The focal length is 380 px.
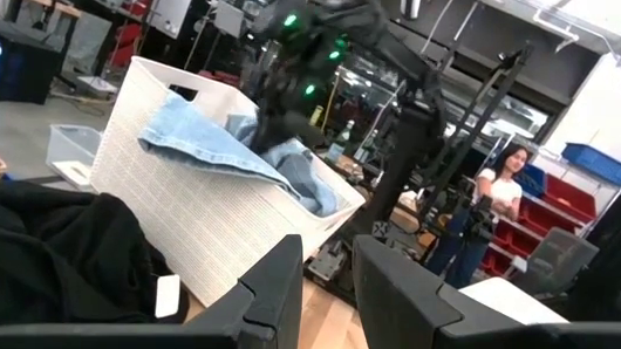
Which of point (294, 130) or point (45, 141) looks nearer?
point (294, 130)

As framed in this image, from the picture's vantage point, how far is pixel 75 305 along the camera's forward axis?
13.88 inches

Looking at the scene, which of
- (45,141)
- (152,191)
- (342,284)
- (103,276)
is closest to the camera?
(103,276)

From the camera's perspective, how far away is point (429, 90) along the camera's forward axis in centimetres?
65.9

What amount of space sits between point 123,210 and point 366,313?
1.550 feet

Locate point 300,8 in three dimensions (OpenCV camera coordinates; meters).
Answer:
(-0.014, -0.218, 0.507)

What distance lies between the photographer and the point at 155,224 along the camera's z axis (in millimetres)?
559

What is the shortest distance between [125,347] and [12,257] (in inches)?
17.25

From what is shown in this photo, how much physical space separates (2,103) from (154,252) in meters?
3.741

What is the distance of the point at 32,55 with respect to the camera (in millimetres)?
3298

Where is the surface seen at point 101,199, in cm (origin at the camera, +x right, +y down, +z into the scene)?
(-26.9, 3.2, 47.0)

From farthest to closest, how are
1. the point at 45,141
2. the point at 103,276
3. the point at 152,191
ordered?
the point at 45,141 → the point at 152,191 → the point at 103,276

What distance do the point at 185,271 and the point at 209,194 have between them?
0.412ft

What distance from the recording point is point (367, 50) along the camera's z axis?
1.877ft

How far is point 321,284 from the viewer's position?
809 mm

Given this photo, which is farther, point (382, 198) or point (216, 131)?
point (382, 198)

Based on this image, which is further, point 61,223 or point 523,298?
point 523,298

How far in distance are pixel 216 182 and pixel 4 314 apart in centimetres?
26.7

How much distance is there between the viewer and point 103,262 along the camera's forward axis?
418mm

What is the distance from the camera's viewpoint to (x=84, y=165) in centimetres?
268.2

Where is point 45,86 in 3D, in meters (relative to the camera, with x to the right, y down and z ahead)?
(-2.545, -0.850, 3.513)

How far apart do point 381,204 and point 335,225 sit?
21.9 cm

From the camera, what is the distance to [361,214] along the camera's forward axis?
76.4 centimetres
